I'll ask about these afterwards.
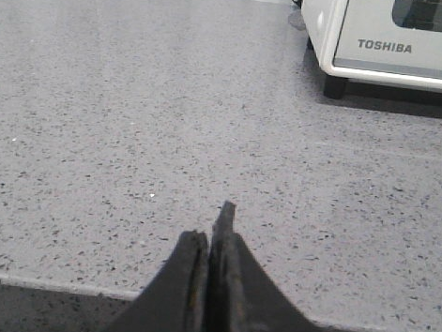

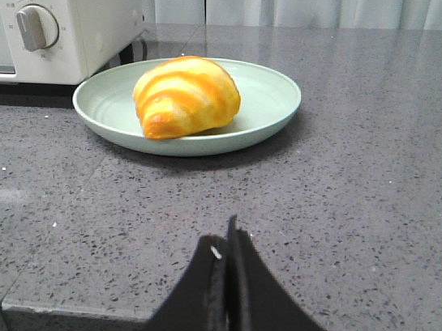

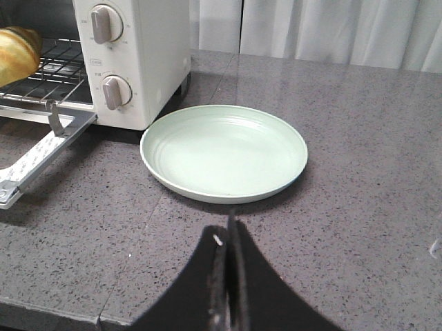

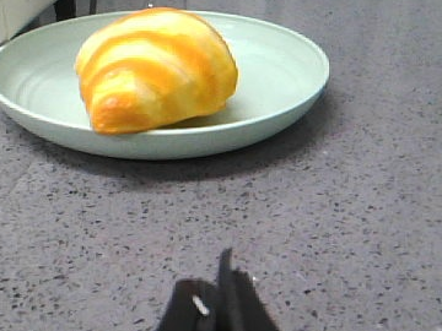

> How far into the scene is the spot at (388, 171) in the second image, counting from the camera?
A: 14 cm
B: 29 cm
B
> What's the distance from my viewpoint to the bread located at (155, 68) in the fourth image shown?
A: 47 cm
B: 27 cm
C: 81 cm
B
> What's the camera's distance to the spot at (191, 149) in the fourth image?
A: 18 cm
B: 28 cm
B
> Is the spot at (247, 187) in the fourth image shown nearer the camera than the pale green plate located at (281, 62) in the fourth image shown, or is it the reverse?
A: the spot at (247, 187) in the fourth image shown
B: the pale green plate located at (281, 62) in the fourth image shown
A
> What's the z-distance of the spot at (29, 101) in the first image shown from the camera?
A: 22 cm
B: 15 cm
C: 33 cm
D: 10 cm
C
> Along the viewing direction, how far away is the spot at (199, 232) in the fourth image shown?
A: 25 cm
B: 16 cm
A
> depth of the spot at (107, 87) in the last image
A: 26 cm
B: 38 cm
A
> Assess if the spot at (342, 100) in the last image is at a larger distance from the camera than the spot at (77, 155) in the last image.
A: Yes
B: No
A
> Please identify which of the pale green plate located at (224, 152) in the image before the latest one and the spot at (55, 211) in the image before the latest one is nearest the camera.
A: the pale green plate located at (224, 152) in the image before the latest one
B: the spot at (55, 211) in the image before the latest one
B
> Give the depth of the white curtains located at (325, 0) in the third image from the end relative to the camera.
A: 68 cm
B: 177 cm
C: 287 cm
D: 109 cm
A
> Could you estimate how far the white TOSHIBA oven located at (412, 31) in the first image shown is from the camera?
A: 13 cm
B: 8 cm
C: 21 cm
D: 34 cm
D
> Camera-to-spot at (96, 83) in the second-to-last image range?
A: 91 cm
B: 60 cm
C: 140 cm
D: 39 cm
D
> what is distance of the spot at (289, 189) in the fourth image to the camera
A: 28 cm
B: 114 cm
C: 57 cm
A
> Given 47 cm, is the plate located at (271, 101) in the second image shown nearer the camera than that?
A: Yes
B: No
A
